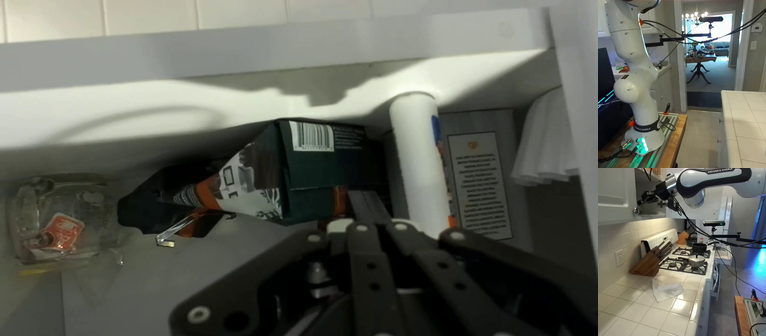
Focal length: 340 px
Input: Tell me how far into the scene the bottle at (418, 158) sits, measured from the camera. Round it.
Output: 19 cm or so.
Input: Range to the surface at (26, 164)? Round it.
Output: Looks like 24 cm.
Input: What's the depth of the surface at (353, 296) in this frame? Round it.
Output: Depth: 9 cm.
